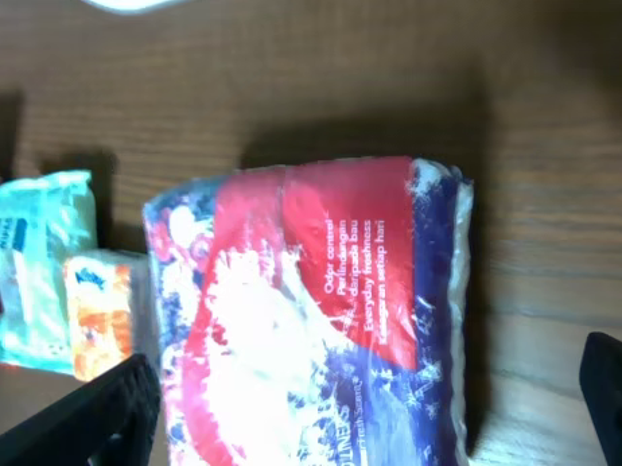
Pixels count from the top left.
Prompt: The gripper needs to line up with the teal packet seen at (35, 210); what side-to-side move does that take?
Response: 18.0cm to the left.

Prompt: How far ahead of the fingertips, along the gripper's axis, is the teal packet?
Response: 14.9cm.

